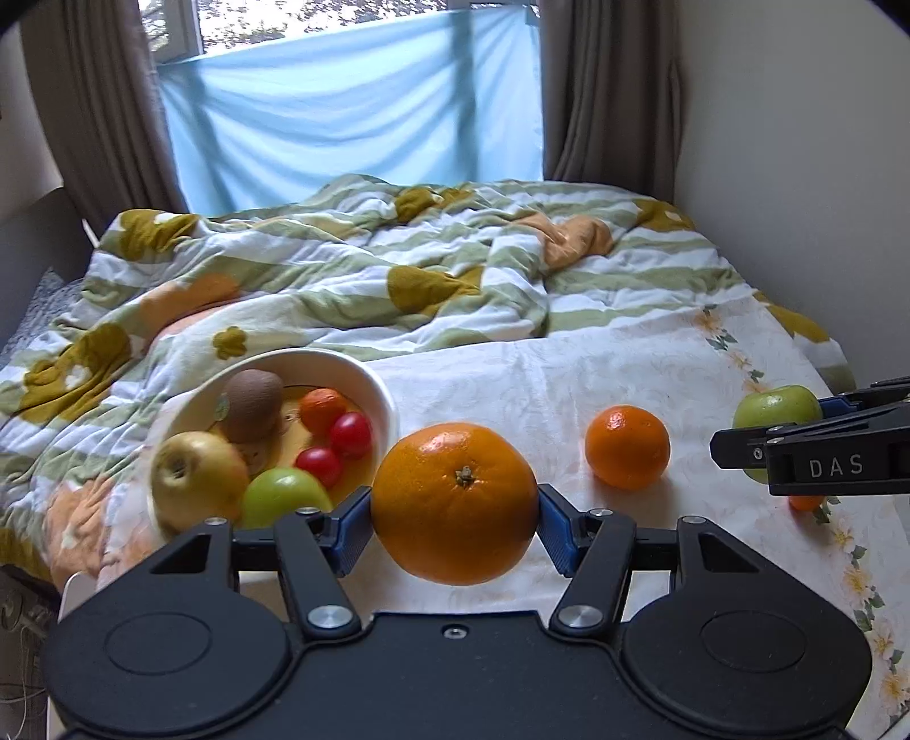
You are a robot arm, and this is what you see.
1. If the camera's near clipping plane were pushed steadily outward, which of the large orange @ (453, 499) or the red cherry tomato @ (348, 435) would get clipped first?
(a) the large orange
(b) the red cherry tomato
(a)
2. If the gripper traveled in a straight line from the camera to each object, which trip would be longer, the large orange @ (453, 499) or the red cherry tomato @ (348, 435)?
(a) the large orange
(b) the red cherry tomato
(b)
